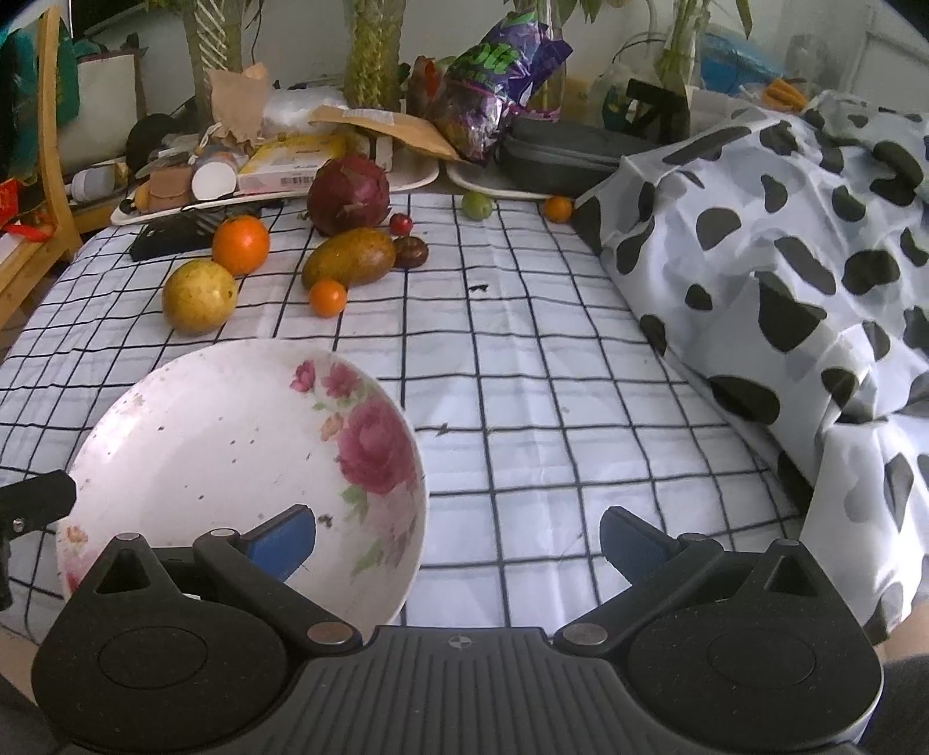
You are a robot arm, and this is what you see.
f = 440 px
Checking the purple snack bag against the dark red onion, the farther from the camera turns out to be the purple snack bag.
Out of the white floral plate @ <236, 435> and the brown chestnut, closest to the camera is the white floral plate.
